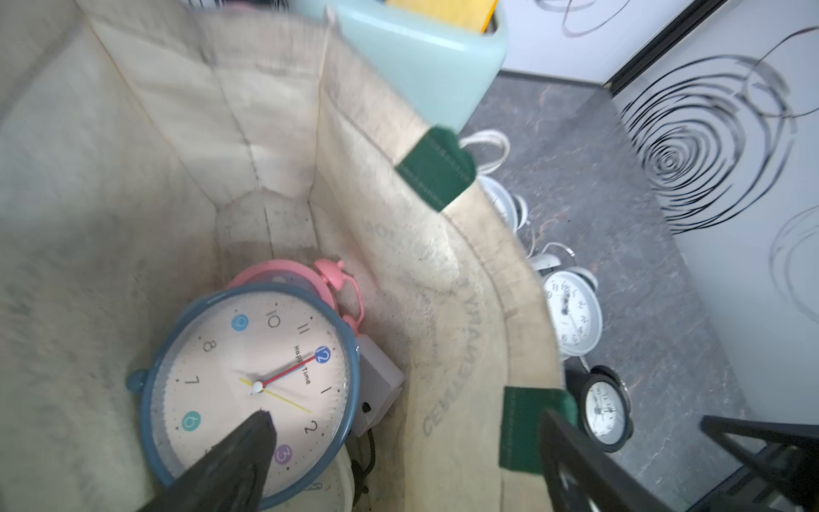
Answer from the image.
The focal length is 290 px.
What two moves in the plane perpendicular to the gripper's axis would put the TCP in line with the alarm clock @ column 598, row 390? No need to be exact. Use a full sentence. Move the gripper 24 cm to the right and 21 cm down.
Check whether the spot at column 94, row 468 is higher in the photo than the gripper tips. No.
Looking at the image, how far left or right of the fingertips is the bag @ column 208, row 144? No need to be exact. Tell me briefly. 14 cm to the left.
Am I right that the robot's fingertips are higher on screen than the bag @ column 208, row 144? No.
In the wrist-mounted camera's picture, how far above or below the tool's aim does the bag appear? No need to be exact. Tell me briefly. About 6 cm up.
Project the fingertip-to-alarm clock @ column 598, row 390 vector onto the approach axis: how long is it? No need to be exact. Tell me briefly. 19 cm in the pointing direction.
